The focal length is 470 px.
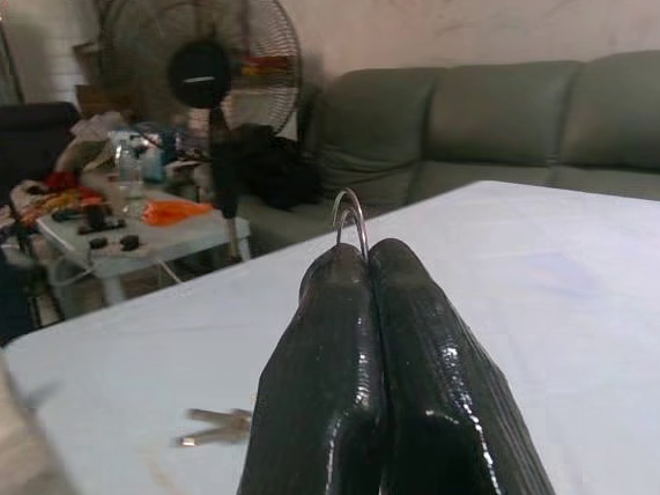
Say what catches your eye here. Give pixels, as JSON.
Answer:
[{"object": "thin metal hook", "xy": [362, 227]}]

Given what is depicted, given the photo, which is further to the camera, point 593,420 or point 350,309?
point 593,420

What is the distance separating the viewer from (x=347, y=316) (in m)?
0.069

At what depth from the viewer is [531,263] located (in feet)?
1.570

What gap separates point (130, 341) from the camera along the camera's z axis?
1.161ft

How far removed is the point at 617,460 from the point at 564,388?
0.195 feet

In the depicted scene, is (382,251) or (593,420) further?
(593,420)

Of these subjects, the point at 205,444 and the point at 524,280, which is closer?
the point at 205,444

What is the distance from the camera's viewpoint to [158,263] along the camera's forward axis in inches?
51.64

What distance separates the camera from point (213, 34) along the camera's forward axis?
1.068 m

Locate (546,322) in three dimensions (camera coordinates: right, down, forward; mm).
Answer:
(169, 58, 371)

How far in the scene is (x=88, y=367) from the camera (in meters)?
0.323

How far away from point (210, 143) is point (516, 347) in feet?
3.172

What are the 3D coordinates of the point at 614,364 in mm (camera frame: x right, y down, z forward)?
(188, 78, 315)

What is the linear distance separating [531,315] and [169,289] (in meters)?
0.318

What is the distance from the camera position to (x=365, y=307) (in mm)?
72

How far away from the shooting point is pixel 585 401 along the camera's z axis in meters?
0.281

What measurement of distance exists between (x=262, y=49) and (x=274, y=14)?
0.257 feet
